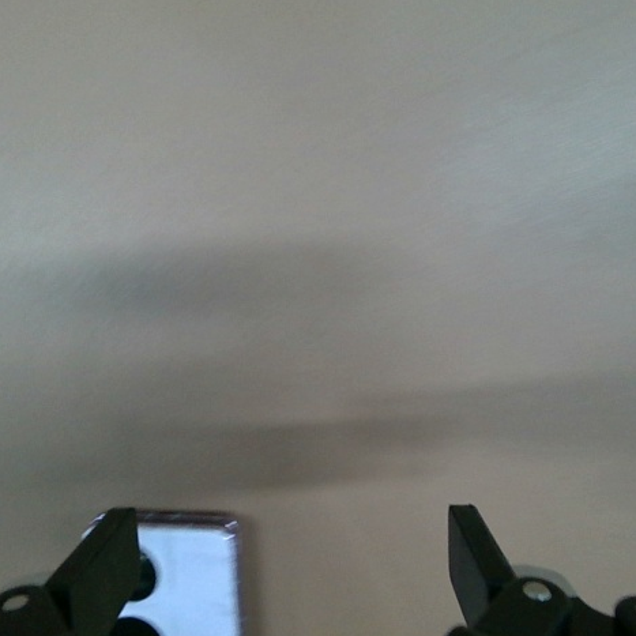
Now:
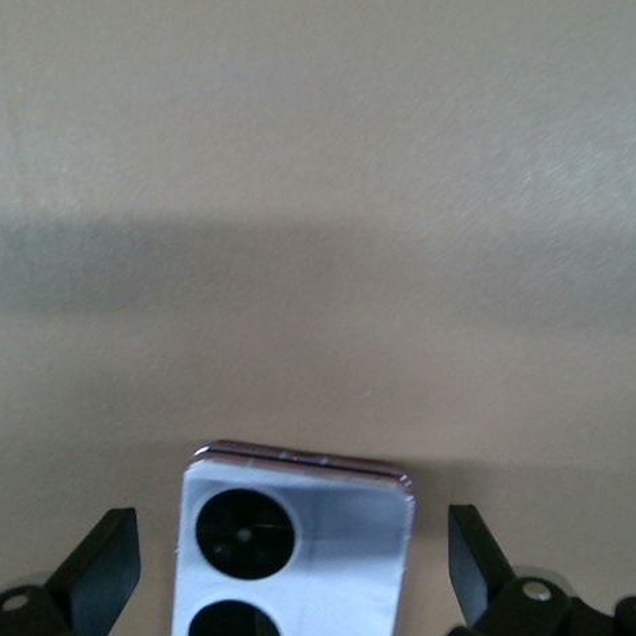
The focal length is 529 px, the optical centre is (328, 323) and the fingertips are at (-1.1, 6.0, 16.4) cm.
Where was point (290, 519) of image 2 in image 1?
[155, 558]
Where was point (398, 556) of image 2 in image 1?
[227, 576]
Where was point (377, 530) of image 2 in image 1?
[211, 560]
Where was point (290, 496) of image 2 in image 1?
[152, 542]
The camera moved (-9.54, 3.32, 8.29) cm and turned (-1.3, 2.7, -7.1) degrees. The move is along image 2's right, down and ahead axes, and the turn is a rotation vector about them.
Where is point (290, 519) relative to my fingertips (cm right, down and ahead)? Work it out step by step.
Match in image 1: (155, 558)
Lens distortion: small
Without the rotation = (155, 558) rotated by (1.3, -2.7, 7.1) degrees = (101, 523)
Shift in x = 101 - 290 = -189 px
Pixels from centre = 101 - 328 = -227 px
Depth = (focal length · move right - pixels from centre · move ahead) / shift = (529 · (-9.54) - (-227) · 8.29) / (-189) = (-5046.66 - (-1881.83)) / (-189) = -3164.83 / (-189) = 16.7 cm
Right of the camera = (x - centre x) · depth / focal length = (290 - 328) · 16.7 / 529 = -1.2 cm
Down from the camera = (y - centre y) · depth / focal length = (519 - 323) · 16.7 / 529 = 6.2 cm
Offset = (right, down, depth) - fingertips = (-1.2, 6.2, 16.7) - (-1.1, 6.0, 16.4) = (-0.1, 0.2, 0.3) cm
Between the fingers? yes
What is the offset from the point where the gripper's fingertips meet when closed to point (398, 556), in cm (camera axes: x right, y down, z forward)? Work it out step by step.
Match in image 1: (227, 576)
Lens distortion: small
Without the rotation = (227, 576) rotated by (1.3, -2.7, 7.1) degrees = (172, 548)
Shift in x = 172 - 398 = -226 px
Pixels from centre = 172 - 328 = -156 px
Depth = (focal length · move right - pixels from centre · move ahead) / shift = (529 · (-9.54) - (-156) · 8.29) / (-226) = (-5046.66 - (-1293.24)) / (-226) = -3753.42 / (-226) = 16.6 cm
Right of the camera = (x - centre x) · depth / focal length = (398 - 328) · 16.6 / 529 = 2.2 cm
Down from the camera = (y - centre y) · depth / focal length = (556 - 323) · 16.6 / 529 = 7.3 cm
Offset = (right, down, depth) - fingertips = (2.2, 7.3, 16.6) - (-1.1, 6.0, 16.4) = (3.3, 1.3, 0.2) cm
Between the fingers? maybe
